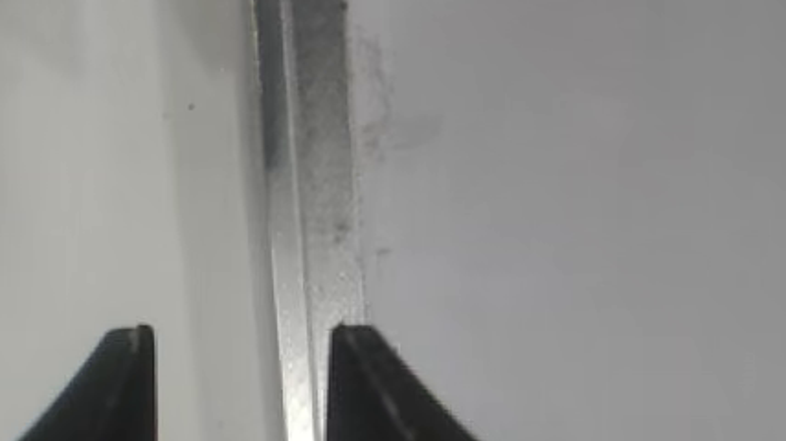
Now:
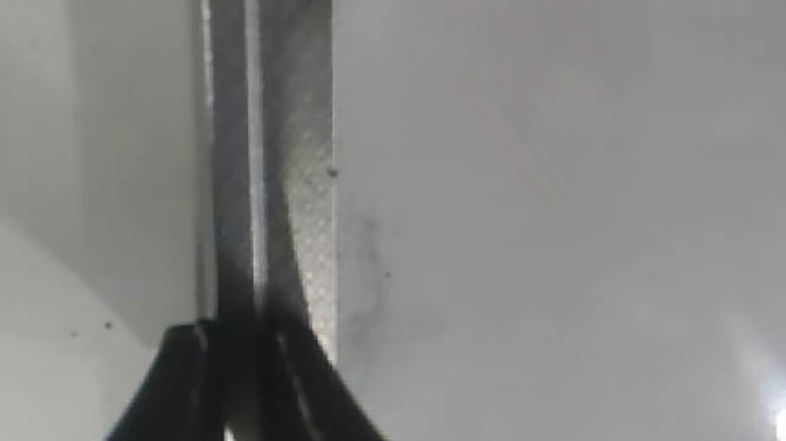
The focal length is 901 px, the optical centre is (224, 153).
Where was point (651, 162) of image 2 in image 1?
[597, 4]
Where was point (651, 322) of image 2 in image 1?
[606, 139]
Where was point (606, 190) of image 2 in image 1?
[563, 27]
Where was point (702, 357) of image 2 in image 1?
[652, 172]
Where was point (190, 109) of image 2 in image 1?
out of view
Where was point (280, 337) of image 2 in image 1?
on the gripper
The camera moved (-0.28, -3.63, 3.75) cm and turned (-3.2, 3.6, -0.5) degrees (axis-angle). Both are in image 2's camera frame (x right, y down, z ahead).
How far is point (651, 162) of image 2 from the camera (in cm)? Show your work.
In image 1: (597, 4)
Lens distortion: small
With the camera's turn undone = (597, 4) rotated by (3.2, -3.6, 0.5) degrees = (537, -41)
Parallax in y = -41 - 162 = -203 px
Pixels from centre = -41 - 153 = -194 px
Depth = (focal length · move down - pixels from centre · move ahead) / parallax = (901 · (-3.63) - (-194) · 3.75) / (-203) = (-3270.63 - (-727.5)) / (-203) = -2543.13 / (-203) = 12.5 cm
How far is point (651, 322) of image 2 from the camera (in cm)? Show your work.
In image 1: (606, 139)
Lens distortion: small
With the camera's turn undone = (606, 139) rotated by (3.2, -3.6, 0.5) degrees = (542, 93)
Parallax in y = 93 - 322 = -229 px
Pixels from centre = 93 - 153 = -60 px
Depth = (focal length · move down - pixels from centre · move ahead) / parallax = (901 · (-3.63) - (-60) · 3.75) / (-229) = (-3270.63 - (-225)) / (-229) = -3045.63 / (-229) = 13.3 cm
